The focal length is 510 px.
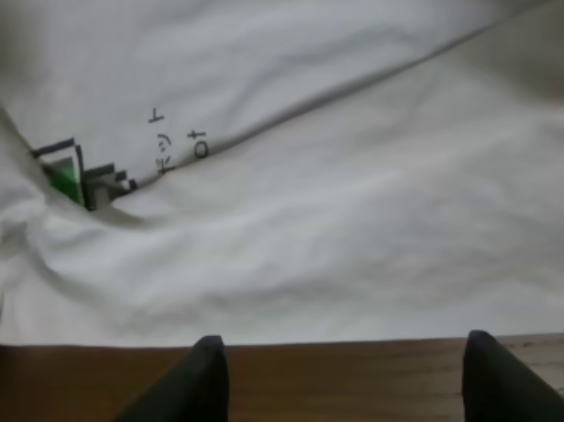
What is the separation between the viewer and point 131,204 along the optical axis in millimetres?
317

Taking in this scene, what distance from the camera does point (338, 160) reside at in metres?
0.223

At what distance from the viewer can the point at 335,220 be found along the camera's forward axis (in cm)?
22.8

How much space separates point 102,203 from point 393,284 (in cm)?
20.5

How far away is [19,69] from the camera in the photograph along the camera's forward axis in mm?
384

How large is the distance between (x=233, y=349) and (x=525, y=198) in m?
0.172

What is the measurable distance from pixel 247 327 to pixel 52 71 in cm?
22.5

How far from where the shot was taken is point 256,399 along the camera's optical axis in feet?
0.893

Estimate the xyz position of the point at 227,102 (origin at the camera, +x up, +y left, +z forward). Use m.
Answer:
(0.055, 0.027, 0.262)

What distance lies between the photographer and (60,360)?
15.54 inches

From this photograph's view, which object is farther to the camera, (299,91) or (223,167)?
(223,167)

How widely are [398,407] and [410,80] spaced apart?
0.139 meters

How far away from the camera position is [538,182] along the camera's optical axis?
17.2 cm

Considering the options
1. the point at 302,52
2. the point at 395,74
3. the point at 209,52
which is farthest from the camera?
the point at 209,52

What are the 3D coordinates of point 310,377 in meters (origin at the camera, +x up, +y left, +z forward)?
(-0.080, -0.014, 0.248)

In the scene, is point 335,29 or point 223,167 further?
point 223,167

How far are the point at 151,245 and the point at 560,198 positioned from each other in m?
0.224

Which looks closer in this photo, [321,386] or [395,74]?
[395,74]

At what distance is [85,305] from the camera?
360mm

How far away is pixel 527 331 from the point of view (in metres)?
0.180

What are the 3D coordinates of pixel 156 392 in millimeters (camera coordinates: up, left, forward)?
(-25, 17, 75)

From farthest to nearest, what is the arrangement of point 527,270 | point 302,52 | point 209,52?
point 209,52 → point 302,52 → point 527,270

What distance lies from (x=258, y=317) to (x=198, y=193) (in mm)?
73
